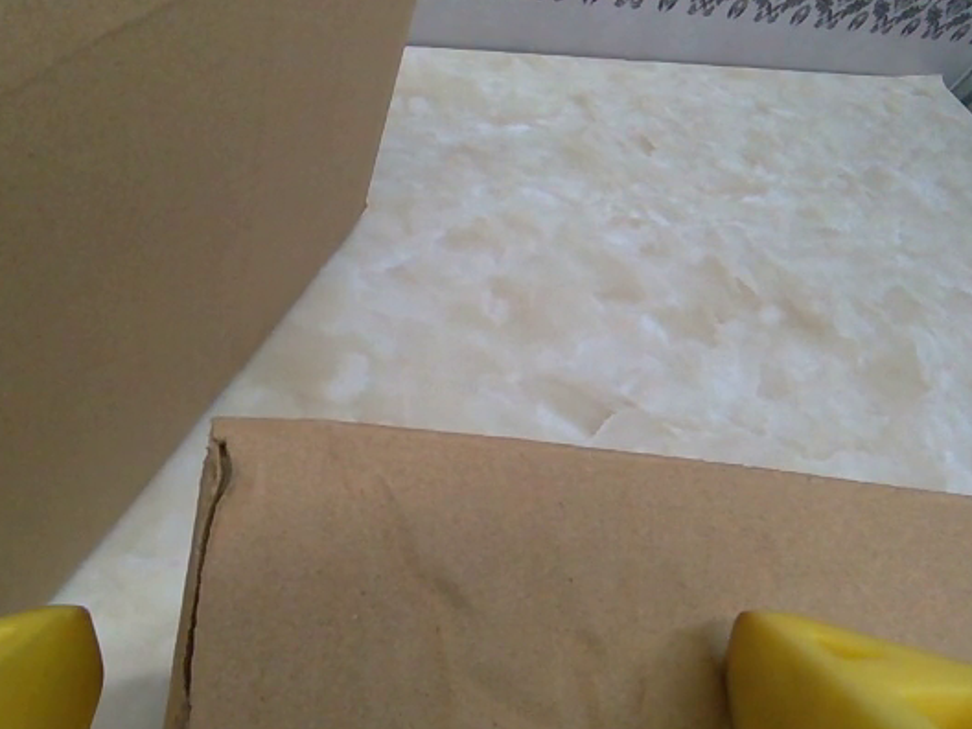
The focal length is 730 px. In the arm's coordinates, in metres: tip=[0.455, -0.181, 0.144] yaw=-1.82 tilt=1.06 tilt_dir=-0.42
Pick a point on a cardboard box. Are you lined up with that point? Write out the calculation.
Cardboard box: at (439, 624)
Going straight down, the gripper lands at: (410, 647)
Error right in the image ≈ 0.002 m
Error up in the image ≈ 0.001 m
Image right, in the arm's axes = (cos(yaw), sin(yaw)) = (cos(-1.82), sin(-1.82)) = (-0.247, -0.969)
Image up, in the arm's axes = (-sin(yaw), cos(yaw)) = (0.969, -0.247)
Move = error right × image right + error up × image up = 0.002 × (-0.247, -0.969) + 0.001 × (0.969, -0.247) = (0.000, -0.002) m
New position = tip + move = (0.455, -0.181) + (0.000, -0.002) = (0.455, -0.183) m
Length of the move = √(0.000² + (-0.002)²) = 0.002 m
Lined up (within 0.02 m)? 0.002 < 0.02, so yes
